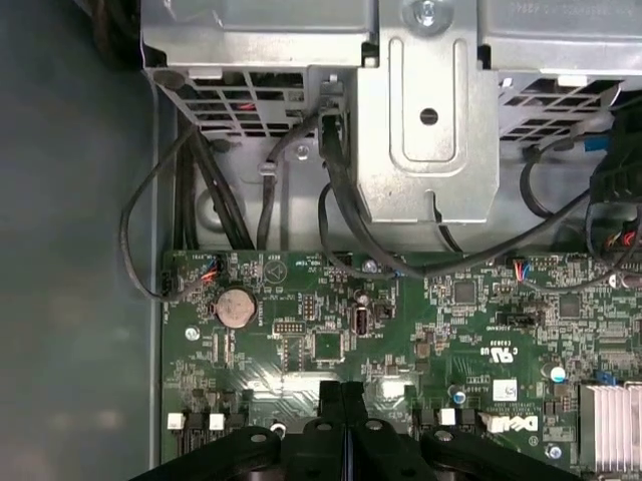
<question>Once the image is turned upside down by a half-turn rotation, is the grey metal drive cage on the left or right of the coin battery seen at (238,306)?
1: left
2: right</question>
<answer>1</answer>
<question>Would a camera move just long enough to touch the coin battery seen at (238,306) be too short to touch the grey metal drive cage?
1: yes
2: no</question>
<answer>2</answer>
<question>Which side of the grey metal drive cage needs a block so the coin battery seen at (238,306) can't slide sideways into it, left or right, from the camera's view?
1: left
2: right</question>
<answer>1</answer>
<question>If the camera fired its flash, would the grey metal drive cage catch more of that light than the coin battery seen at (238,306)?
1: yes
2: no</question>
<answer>1</answer>
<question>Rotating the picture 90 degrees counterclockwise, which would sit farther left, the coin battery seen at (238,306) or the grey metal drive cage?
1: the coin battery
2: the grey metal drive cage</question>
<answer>2</answer>
